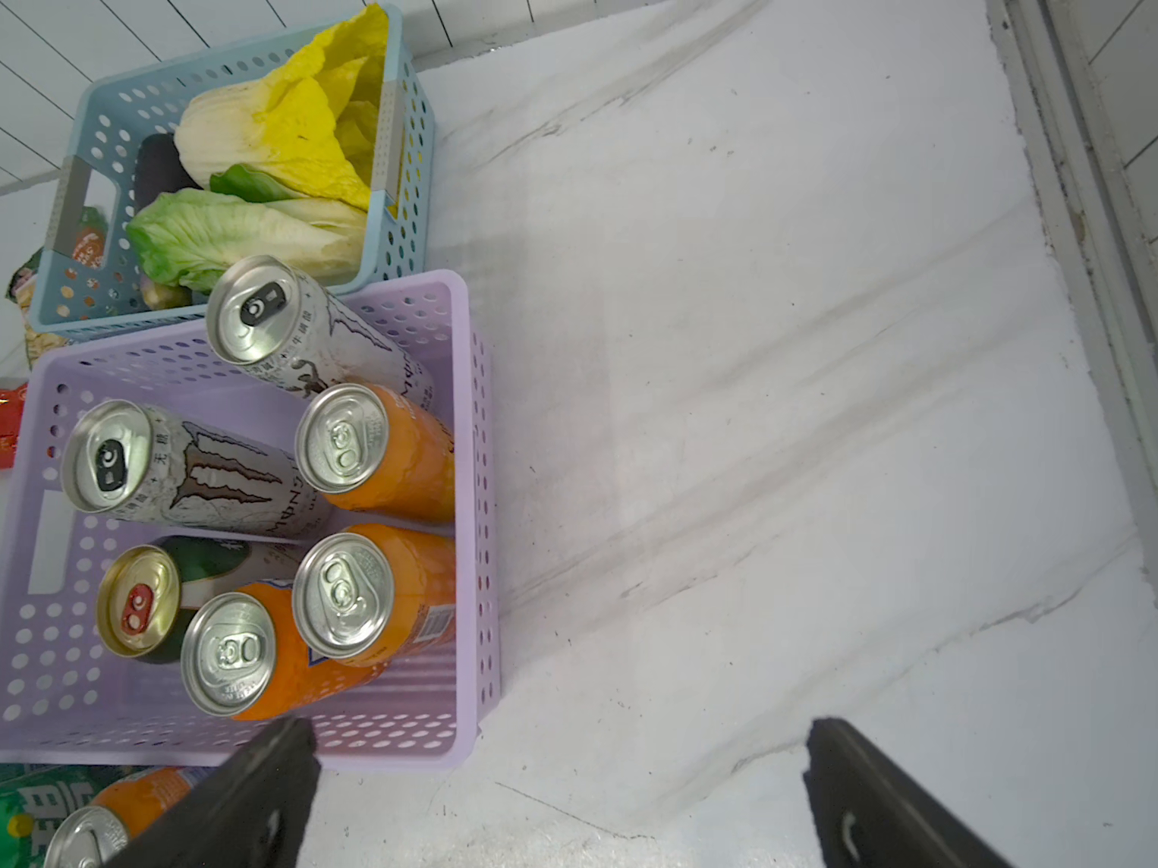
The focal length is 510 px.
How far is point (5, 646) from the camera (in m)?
0.33
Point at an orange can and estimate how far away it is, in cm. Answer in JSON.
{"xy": [375, 450], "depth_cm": 25.4}
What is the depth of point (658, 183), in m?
0.38
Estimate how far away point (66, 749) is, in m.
0.30
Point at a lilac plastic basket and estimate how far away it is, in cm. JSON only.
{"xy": [66, 703], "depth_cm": 35.7}
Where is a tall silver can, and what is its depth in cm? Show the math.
Location: (284, 330)
Endpoints: (297, 393), (345, 306)
Apparent span = sqrt((345 - 297)^2 + (393 - 306)^2) = 99 px
Physical span ≈ 5.0 cm
Depth = focal length * physical span / apparent span = 510 * 5.0 / 99 = 25.8 cm
